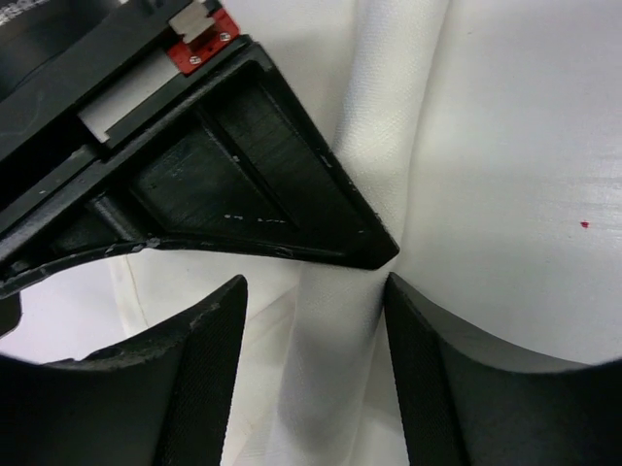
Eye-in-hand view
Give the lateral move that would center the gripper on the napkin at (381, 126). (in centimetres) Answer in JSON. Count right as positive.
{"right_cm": 2.5}
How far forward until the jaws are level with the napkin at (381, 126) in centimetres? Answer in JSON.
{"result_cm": 3.7}
